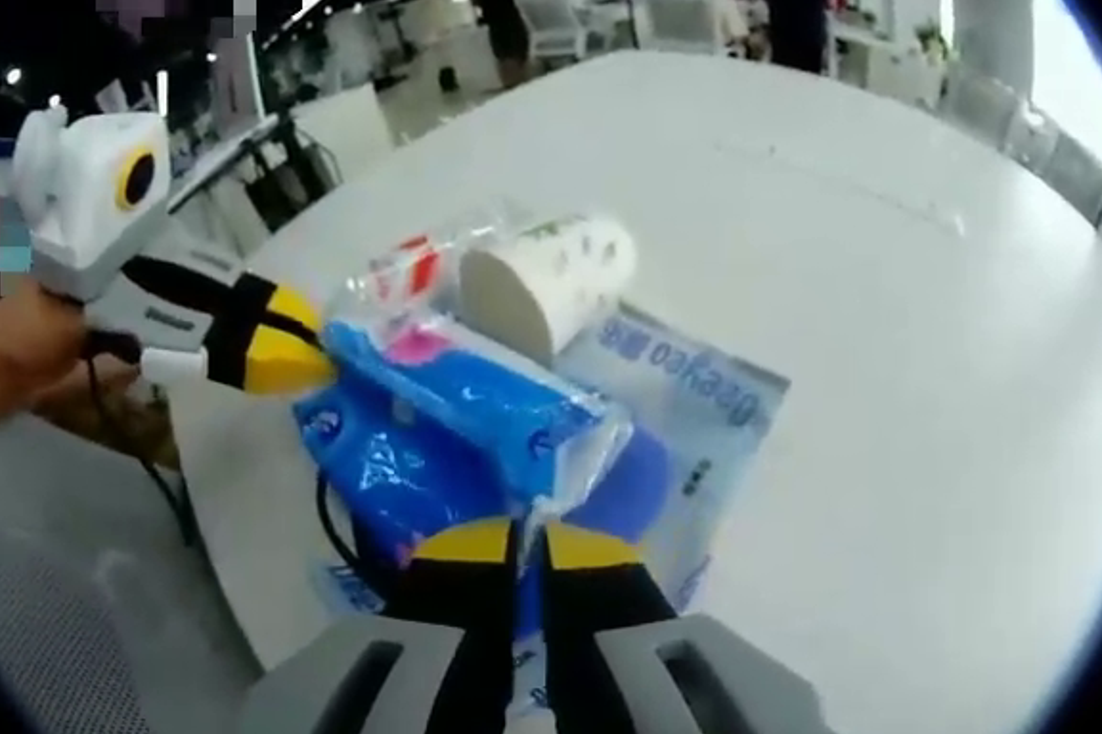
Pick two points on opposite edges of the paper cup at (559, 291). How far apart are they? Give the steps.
Real size ~ 5.7 cm
Opposite edges: (512, 237), (589, 325)
Size in the image = sqrt((589 - 512)**2 + (325 - 237)**2) = 117 px
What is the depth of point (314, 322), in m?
0.18
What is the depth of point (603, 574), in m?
0.08
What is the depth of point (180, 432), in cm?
26.0
